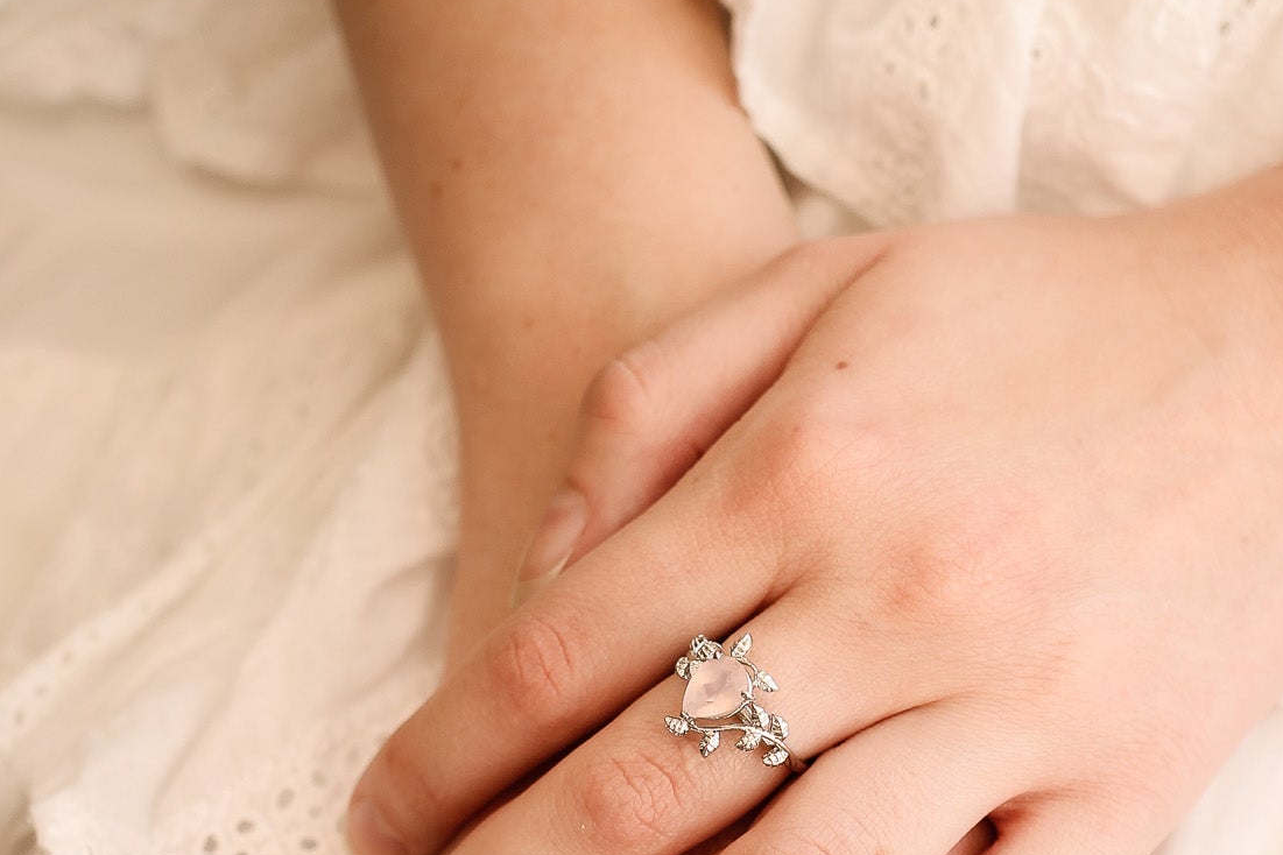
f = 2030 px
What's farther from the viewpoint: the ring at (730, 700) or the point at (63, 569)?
The point at (63, 569).
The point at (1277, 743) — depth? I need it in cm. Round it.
32 centimeters.
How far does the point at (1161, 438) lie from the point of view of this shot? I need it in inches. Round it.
12 inches.
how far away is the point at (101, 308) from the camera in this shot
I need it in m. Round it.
0.40 meters.
